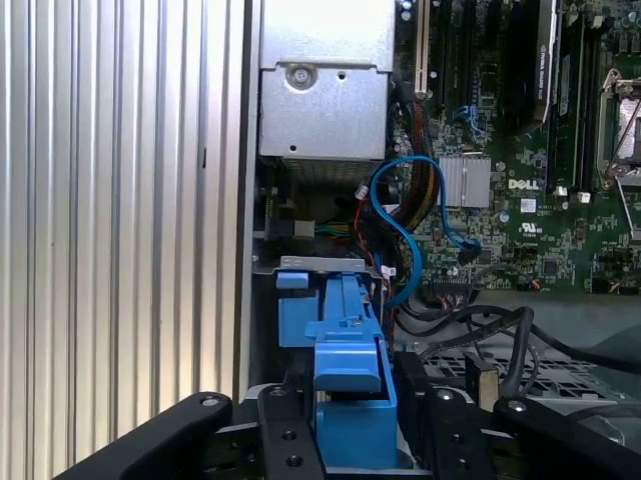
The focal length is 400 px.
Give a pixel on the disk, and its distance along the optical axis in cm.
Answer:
(347, 345), 12.4 cm

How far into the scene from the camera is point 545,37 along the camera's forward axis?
26.5cm

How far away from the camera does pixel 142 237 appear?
367mm

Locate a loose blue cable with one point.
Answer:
(403, 233)

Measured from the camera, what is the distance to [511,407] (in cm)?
10.5

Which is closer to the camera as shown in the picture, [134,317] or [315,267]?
[315,267]

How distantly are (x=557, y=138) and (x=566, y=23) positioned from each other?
0.092 meters

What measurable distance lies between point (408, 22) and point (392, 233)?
19.2cm

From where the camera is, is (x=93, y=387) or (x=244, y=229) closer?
(x=244, y=229)

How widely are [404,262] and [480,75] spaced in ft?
0.589

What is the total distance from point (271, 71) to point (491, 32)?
235mm

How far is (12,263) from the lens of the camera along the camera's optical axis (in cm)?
37.1

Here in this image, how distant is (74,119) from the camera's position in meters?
0.362

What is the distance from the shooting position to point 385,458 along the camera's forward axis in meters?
0.111

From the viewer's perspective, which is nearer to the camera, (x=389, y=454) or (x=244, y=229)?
(x=389, y=454)

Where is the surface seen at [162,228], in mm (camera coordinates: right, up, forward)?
(-147, 15, 366)

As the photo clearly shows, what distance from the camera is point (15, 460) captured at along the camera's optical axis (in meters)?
0.380

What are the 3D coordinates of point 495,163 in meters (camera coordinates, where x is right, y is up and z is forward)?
(0.149, 0.070, 0.337)

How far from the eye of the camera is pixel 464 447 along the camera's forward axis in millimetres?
85
